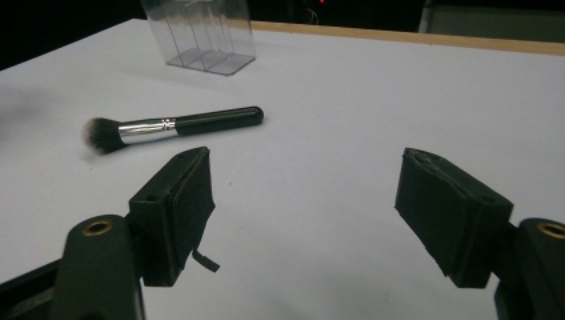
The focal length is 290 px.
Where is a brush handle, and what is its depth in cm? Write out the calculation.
Position in the image: (244, 116)
Edge pixels: (175, 127), (263, 114)
Span in pixels = sqrt((263 - 175)^2 + (127 - 114)^2) = 89 px
Actual span: about 8.1 cm
Distance from the camera = focal length * actual span / span in pixels = 290 * 8.1 / 89 = 26.4 cm
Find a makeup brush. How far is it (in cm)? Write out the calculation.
Position in the image: (108, 135)
Edge pixels: (84, 137), (256, 124)
Span in pixels = sqrt((256 - 84)^2 + (137 - 124)^2) = 172 px
Actual span: about 15.2 cm
Distance from the camera = focal length * actual span / span in pixels = 290 * 15.2 / 172 = 25.6 cm
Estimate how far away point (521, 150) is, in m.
0.21
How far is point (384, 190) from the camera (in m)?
0.20
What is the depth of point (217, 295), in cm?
15.6
